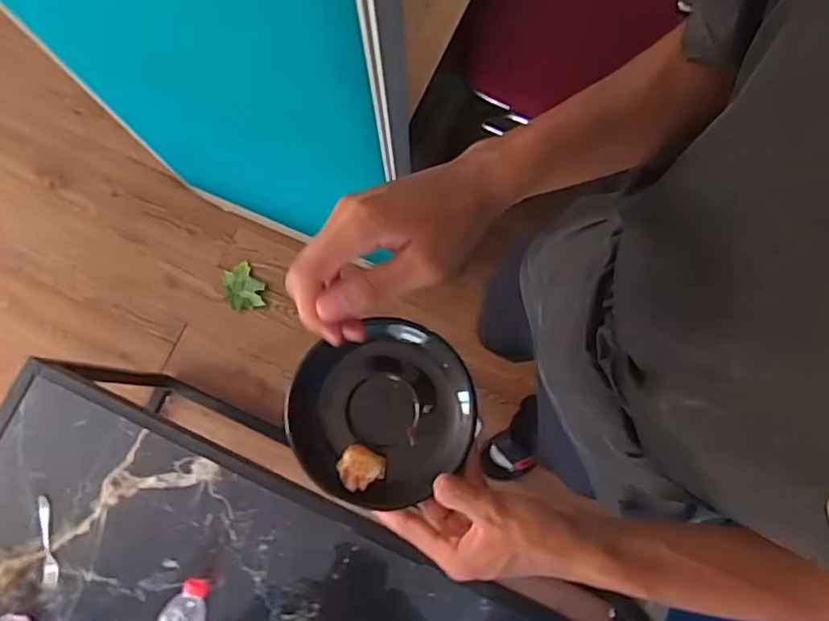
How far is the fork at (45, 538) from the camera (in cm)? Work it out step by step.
Edge pixels: (45, 494), (51, 588)
Real size ≈ 14.9 cm
Apparent size = √((51 − 45)² + (588 − 494)²) = 94 px
Focal length ≈ 590 px
Distance = focal length × real size / apparent size = 590 × 14.9 / 94 = 93.5 cm
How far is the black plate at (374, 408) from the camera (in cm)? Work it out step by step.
Edge pixels: (386, 316), (386, 511)
Real size ≈ 14.7 cm
Apparent size = 511 − 316 = 195 px
Distance = focal length × real size / apparent size = 590 × 14.7 / 195 = 44.5 cm
